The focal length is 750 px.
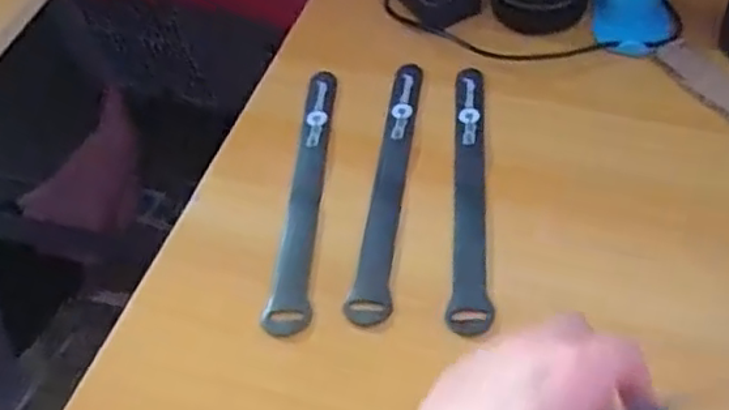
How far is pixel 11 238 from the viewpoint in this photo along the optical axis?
3.069 ft

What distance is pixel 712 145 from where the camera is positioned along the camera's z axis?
1.566 feet

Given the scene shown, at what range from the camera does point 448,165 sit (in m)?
0.487

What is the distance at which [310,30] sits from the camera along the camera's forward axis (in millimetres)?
591

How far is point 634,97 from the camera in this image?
505 mm

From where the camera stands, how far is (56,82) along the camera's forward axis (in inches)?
36.71

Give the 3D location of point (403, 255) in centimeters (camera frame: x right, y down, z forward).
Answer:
(2.4, 3.0, 44.7)

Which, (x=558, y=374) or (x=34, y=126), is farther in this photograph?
(x=34, y=126)

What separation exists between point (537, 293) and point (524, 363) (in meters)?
0.164

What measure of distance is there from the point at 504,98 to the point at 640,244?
5.46 inches

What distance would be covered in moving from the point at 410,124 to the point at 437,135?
0.021m

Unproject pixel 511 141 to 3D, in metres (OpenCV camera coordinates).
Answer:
(0.098, -0.042, 0.491)

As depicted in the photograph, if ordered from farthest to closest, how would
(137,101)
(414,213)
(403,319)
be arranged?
(137,101)
(414,213)
(403,319)

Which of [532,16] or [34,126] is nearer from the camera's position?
[532,16]

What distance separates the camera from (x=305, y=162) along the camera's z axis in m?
0.506

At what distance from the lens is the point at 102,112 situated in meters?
1.004

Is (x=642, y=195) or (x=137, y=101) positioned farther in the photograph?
(x=137, y=101)

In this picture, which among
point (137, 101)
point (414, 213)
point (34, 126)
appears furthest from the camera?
point (137, 101)

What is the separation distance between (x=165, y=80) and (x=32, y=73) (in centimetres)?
20.7

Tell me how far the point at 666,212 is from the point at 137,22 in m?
0.760

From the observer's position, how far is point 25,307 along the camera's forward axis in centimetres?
98.0

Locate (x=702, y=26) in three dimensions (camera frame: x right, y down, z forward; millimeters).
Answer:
(248, -132, 531)

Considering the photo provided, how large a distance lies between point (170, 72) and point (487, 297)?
779 mm
